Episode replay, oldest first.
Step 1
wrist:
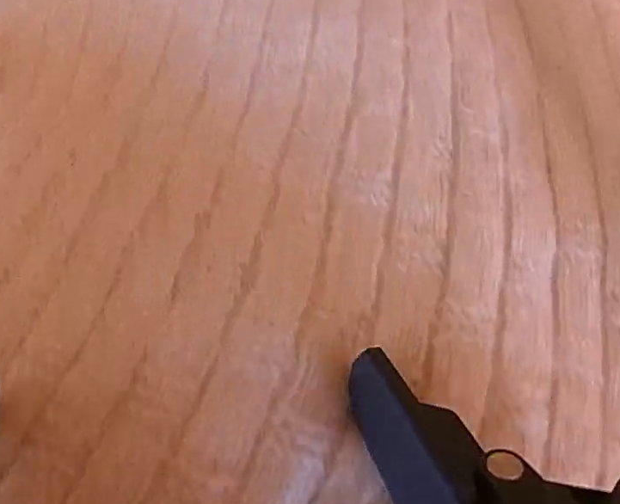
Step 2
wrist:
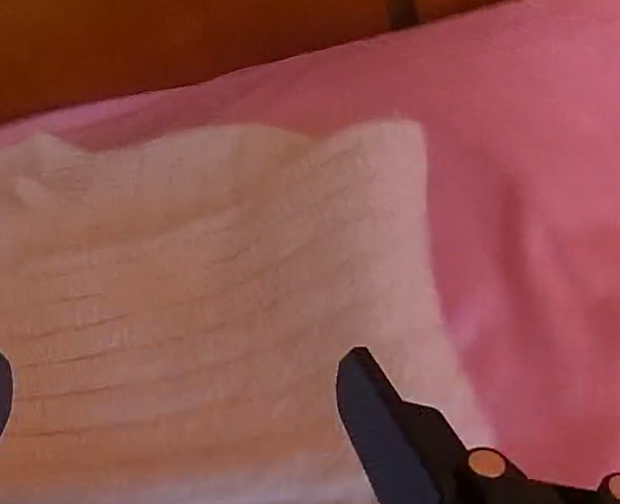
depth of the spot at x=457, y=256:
8.2 in
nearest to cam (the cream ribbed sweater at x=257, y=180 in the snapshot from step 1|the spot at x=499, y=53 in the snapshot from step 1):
The cream ribbed sweater at x=257, y=180 in the snapshot from step 1
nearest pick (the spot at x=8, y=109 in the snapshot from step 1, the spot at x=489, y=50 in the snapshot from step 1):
The spot at x=8, y=109 in the snapshot from step 1
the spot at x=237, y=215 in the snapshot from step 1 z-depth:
5.8 in
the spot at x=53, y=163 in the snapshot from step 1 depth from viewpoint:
6.1 in
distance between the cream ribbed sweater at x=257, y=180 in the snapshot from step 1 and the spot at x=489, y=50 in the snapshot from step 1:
4.6 in
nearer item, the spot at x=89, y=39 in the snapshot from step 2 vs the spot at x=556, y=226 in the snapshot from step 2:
The spot at x=556, y=226 in the snapshot from step 2
